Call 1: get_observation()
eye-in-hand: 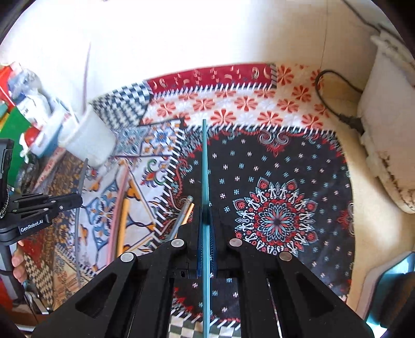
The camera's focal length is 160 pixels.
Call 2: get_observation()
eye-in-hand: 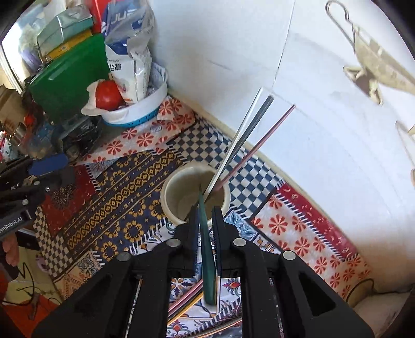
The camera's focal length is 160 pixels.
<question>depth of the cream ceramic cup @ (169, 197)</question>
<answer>214 millimetres</answer>
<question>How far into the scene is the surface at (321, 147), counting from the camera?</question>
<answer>176 millimetres</answer>
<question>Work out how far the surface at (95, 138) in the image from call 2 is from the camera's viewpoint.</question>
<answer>334 millimetres</answer>
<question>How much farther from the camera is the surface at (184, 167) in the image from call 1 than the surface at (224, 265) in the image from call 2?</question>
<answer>151 millimetres</answer>
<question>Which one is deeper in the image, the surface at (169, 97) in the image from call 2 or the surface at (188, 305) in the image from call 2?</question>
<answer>The surface at (169, 97) in the image from call 2</answer>
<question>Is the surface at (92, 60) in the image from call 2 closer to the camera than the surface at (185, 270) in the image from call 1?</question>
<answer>No</answer>
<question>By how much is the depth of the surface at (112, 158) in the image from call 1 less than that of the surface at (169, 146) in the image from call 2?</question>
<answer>95 millimetres</answer>
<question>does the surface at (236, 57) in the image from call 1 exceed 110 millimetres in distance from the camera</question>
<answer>Yes</answer>
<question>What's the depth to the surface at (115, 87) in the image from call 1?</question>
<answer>310 millimetres</answer>
